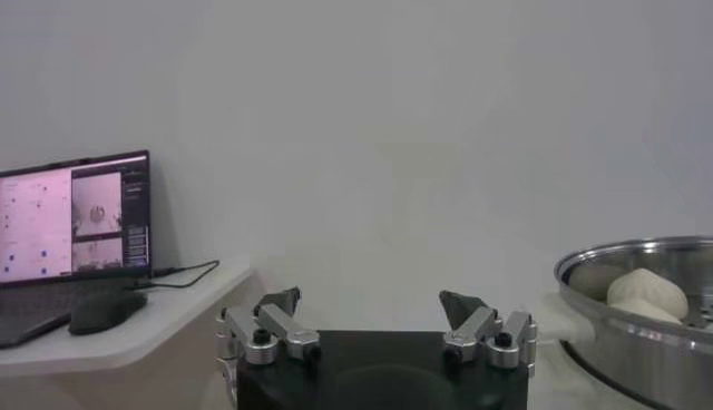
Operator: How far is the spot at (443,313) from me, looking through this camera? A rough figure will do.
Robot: 70 centimeters
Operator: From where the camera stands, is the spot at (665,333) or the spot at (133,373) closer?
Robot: the spot at (665,333)
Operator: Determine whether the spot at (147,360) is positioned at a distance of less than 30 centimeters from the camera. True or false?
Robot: false
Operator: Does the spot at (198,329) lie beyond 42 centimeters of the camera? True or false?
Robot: true
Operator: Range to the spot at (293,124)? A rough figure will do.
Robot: 70 centimeters
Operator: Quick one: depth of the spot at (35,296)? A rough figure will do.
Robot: 66 centimeters
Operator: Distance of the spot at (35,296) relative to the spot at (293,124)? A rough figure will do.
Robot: 56 centimeters
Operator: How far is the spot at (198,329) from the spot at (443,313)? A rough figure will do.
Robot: 51 centimeters
